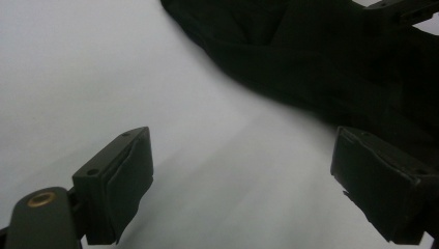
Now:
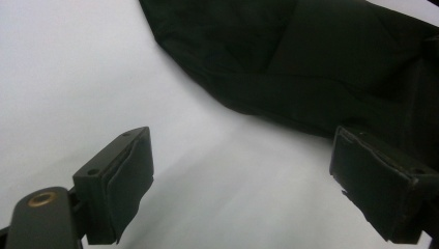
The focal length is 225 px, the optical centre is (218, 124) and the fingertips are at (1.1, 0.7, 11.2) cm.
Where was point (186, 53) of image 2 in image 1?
[191, 15]
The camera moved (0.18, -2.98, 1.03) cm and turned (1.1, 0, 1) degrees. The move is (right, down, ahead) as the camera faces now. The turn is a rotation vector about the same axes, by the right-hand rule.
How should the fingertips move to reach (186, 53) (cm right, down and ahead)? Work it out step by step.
Match in image 1: (191, 15)
Lens distortion: small
Without the rotation = (191, 15) rotated by (-1.1, 0, -1) degrees = (189, 21)
Shift in y = 21 − 53 = -32 px
Pixels from centre = 21 − 124 = -103 px
Depth = (focal length × move down − pixels from centre × move ahead) ÷ shift = (225 × (-2.98) − (-103) × 1.03) ÷ (-32) = (-670.5 − (-106.09)) ÷ (-32) = -564.41 ÷ (-32) = 17.6 cm
Right of the camera = (x − centre x) × depth ÷ focal length = (186 − 218) × 17.6 ÷ 225 = -2.5 cm
Down from the camera = (y − centre y) × depth ÷ focal length = (53 − 124) × 17.6 ÷ 225 = -5.6 cm
From the fingertips = (right, down, depth) − fingertips = (-2.5, -5.6, 17.6) − (1.1, 0.7, 11.2) = (-3.6, -6.3, 6.4) cm
If I closed now, would that point be between the fingertips? no
